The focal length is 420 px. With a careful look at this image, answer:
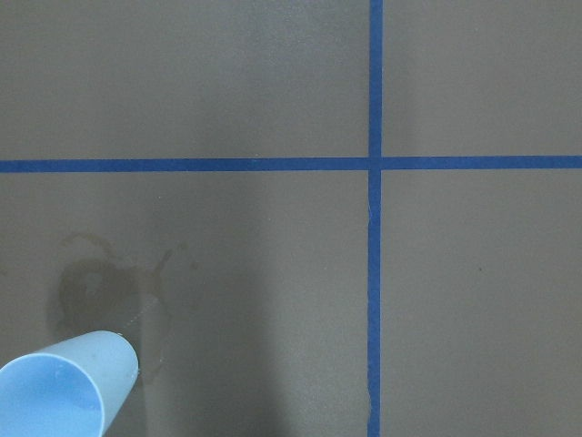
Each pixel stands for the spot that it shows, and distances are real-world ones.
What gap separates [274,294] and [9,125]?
25.0 centimetres

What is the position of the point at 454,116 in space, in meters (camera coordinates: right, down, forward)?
(0.127, -0.078, 0.327)

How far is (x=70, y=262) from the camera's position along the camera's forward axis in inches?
13.26

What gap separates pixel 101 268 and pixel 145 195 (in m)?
0.069

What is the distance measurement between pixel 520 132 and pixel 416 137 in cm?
8.1

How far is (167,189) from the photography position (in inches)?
13.11

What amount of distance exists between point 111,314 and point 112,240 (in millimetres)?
60

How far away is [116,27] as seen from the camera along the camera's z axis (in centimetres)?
32.8

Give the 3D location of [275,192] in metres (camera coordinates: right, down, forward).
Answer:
(-0.013, -0.019, 0.332)

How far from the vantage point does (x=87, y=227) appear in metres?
0.335

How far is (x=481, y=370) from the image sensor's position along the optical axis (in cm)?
33.5

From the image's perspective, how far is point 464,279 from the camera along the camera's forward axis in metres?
0.332

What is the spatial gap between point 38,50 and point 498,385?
45.3 cm

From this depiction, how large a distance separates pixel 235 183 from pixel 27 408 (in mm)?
216

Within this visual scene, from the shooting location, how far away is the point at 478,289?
1.091ft

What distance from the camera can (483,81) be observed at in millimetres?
325

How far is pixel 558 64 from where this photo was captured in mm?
324

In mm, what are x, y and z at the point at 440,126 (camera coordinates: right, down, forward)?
(117, -71, 328)
